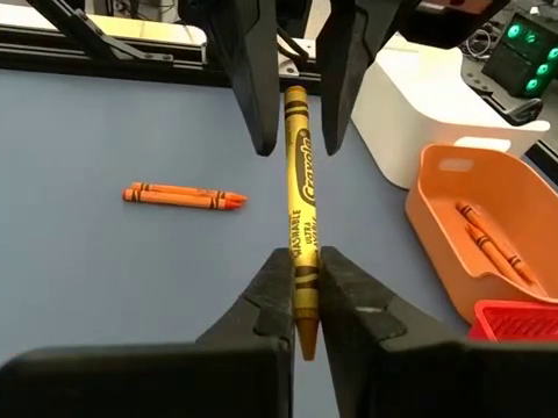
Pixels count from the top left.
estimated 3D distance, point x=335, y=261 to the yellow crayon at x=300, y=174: 0.037 m
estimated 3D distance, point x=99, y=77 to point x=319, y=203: 0.298 m
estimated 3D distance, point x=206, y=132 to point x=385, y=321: 0.344 m
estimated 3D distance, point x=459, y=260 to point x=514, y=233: 0.106 m
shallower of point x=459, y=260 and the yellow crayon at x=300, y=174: the yellow crayon at x=300, y=174
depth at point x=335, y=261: 0.094 m
